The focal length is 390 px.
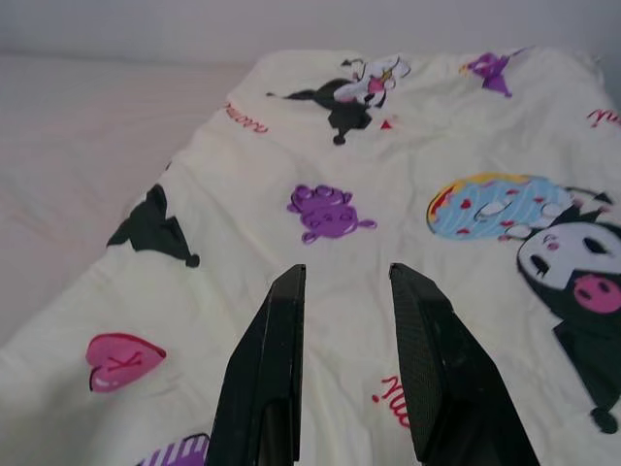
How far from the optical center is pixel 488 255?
13.88 inches

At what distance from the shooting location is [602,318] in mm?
296

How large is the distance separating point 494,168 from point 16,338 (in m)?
0.49

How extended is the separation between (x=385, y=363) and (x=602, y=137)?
366 millimetres

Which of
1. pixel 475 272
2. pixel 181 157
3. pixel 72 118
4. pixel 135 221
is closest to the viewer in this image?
pixel 475 272

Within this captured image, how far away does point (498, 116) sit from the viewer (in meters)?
0.50

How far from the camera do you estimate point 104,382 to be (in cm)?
29.0

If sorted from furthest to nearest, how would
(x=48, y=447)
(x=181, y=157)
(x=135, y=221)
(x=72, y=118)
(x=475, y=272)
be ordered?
1. (x=72, y=118)
2. (x=181, y=157)
3. (x=135, y=221)
4. (x=475, y=272)
5. (x=48, y=447)

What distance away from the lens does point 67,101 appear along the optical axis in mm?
810

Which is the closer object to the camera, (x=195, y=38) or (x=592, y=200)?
(x=592, y=200)

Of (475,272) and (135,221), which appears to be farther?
(135,221)

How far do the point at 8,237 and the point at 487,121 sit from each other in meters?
0.67

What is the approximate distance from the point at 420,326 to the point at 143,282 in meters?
0.35

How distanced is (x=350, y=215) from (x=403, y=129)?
16.4 centimetres

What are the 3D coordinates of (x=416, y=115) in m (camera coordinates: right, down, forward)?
(0.145, -0.151, 0.525)

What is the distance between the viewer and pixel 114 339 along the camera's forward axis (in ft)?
1.07

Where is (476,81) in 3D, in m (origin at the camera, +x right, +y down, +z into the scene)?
(0.238, -0.208, 0.550)

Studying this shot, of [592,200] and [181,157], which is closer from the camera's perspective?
[592,200]

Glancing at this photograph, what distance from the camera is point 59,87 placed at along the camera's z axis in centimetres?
85.0

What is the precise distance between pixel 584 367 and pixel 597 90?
0.38 metres

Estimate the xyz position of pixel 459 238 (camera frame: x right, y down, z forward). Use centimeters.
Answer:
(14.5, 1.1, 37.5)

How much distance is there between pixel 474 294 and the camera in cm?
33.0

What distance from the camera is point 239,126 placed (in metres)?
0.56
